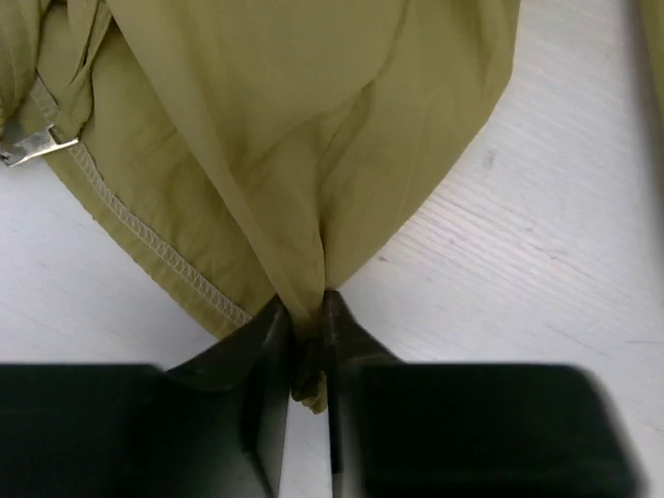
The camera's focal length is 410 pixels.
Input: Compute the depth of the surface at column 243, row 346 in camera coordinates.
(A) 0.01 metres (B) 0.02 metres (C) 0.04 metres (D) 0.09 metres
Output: D
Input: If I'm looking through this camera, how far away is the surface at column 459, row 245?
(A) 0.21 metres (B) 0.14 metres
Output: B
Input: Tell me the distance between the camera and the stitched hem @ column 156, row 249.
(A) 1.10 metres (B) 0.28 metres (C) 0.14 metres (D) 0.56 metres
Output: C
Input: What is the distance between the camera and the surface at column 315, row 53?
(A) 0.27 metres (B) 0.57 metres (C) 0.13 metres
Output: C
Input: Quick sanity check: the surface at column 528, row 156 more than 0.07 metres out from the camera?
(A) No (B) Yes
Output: B
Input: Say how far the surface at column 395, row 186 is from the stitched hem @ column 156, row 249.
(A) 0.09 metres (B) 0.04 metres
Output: A
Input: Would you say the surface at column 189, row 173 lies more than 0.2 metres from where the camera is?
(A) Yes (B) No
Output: B
